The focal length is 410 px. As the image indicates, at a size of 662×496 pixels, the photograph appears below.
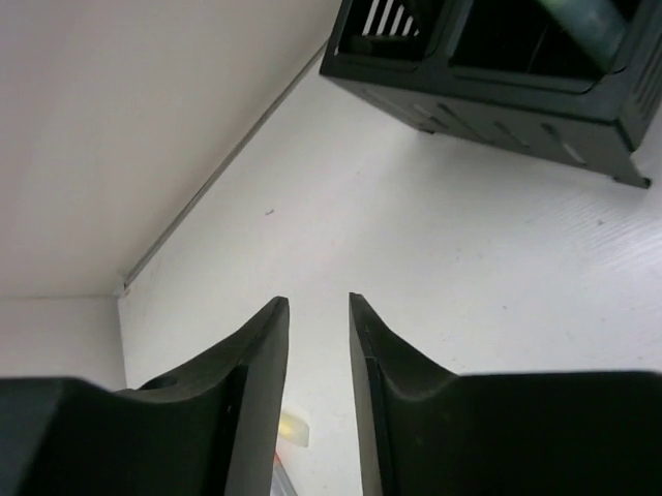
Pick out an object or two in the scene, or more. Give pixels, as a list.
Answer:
- black mesh organizer (497, 57)

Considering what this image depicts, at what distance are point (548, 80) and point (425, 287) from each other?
8.25 inches

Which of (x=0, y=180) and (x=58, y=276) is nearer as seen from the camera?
(x=0, y=180)

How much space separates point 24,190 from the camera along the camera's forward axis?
55.7cm

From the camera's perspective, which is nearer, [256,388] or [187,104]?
[256,388]

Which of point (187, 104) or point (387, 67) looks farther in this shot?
point (187, 104)

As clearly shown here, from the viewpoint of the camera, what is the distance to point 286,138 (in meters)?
0.51

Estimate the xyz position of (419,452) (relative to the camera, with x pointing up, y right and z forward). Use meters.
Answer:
(-0.022, 0.009, 0.044)

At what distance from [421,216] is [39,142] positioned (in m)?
0.47

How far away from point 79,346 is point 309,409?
0.62 metres

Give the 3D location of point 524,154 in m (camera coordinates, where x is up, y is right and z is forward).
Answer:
(0.072, 0.144, 0.305)

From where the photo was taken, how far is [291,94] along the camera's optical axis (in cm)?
50.8

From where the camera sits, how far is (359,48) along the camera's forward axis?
0.26 meters

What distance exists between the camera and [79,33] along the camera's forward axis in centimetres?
40.1

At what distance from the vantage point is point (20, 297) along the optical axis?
2.580 ft

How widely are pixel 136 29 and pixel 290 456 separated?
0.48 meters

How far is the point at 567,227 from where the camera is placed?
0.28 m

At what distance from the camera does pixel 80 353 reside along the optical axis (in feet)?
2.67
